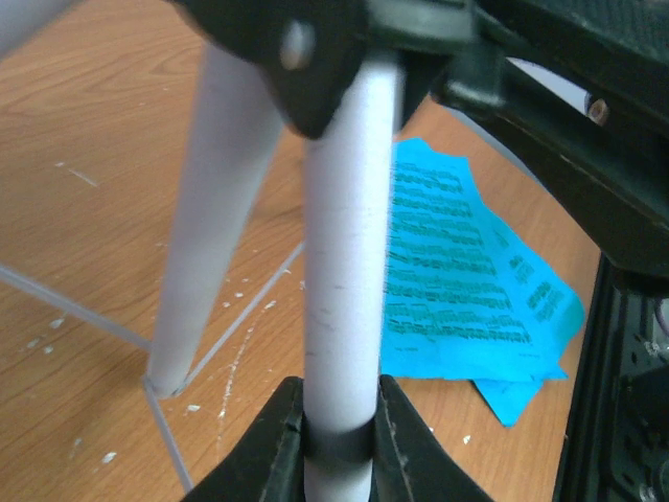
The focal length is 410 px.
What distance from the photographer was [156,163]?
0.339 m

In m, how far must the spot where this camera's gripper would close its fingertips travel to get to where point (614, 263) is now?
0.075

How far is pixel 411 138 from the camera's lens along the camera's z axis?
0.525 meters

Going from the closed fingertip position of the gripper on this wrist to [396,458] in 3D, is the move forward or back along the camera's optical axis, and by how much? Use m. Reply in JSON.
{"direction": "back", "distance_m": 0.034}

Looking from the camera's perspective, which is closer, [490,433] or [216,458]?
[216,458]

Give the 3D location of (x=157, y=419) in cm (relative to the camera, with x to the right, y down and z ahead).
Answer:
(-10.0, 9.7, 23.4)

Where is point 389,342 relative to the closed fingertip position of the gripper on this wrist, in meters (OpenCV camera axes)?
(0.044, 0.035, 0.223)

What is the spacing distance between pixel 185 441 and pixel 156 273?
0.374 ft

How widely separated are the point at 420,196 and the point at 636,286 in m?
0.349

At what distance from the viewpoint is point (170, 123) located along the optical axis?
372 millimetres

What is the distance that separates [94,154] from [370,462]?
13.06 inches

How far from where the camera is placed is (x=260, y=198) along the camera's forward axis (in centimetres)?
36.5

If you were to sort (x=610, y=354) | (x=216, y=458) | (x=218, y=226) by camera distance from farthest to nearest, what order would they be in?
(x=610, y=354) > (x=216, y=458) > (x=218, y=226)

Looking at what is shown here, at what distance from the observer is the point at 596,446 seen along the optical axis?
0.352 meters

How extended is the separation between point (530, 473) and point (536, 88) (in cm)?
33.0

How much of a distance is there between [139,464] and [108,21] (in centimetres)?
42.7

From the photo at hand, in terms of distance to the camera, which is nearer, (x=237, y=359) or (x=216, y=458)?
(x=216, y=458)

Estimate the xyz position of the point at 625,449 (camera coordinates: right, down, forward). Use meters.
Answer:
(0.255, 0.170, 0.350)

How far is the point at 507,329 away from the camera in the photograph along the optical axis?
383mm

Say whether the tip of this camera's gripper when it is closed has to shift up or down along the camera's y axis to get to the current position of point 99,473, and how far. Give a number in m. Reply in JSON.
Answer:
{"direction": "down", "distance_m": 0.080}

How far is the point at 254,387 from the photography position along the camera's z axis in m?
0.267

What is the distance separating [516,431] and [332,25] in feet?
1.194

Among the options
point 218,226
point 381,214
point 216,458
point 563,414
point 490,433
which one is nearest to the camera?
point 381,214

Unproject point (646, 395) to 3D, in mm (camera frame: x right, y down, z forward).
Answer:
(295, 134, 379)

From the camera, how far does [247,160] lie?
0.337 ft

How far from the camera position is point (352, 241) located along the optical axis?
6.3 centimetres

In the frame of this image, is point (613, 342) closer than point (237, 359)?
No
